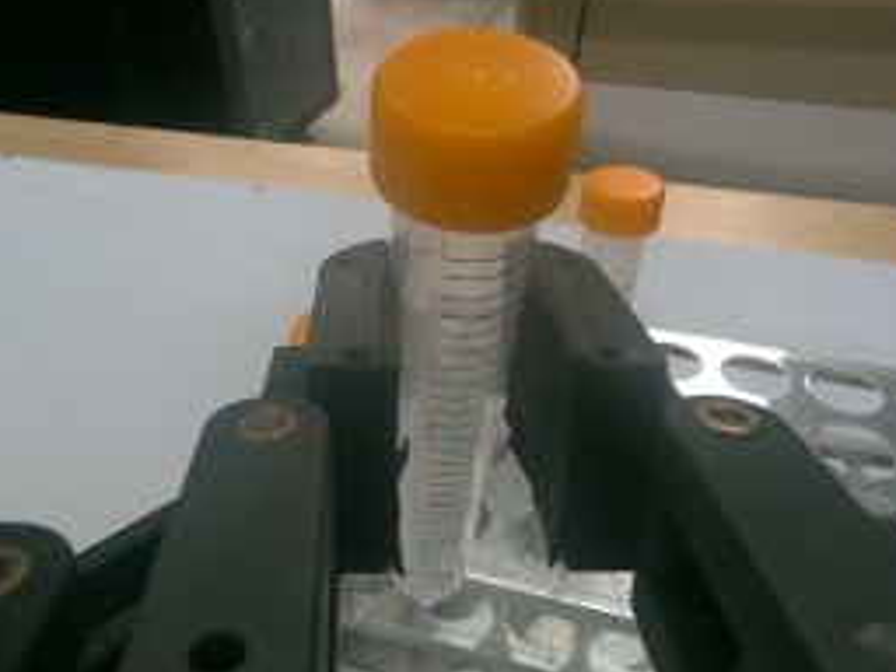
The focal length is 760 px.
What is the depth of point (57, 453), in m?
0.303
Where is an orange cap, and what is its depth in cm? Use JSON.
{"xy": [477, 92], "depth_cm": 6.9}
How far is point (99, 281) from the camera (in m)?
0.400
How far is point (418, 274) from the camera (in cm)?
8.4
